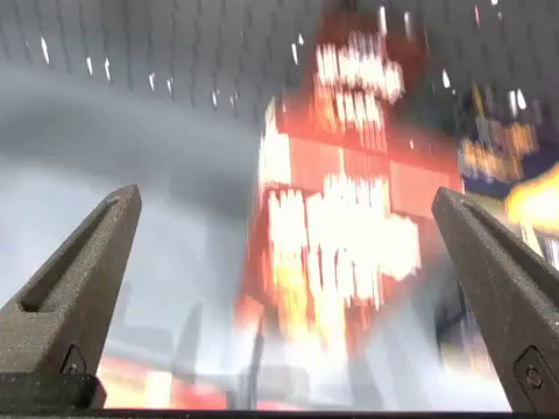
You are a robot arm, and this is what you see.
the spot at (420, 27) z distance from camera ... 14 inches.
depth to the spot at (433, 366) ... 11 inches.
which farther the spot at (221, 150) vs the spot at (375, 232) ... The spot at (221, 150).
